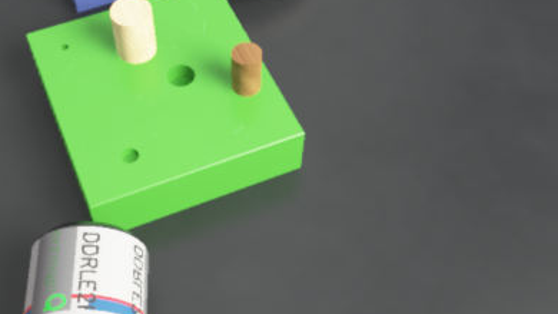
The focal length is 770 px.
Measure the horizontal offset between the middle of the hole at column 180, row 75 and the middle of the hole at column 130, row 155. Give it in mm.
57 mm
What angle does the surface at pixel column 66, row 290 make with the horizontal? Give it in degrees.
8 degrees
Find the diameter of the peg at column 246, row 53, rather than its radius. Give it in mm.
16 mm
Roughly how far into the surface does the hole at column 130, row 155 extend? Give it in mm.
5 mm
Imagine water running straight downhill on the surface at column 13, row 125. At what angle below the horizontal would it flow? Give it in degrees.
0 degrees
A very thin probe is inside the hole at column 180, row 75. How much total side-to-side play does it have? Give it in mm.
15 mm
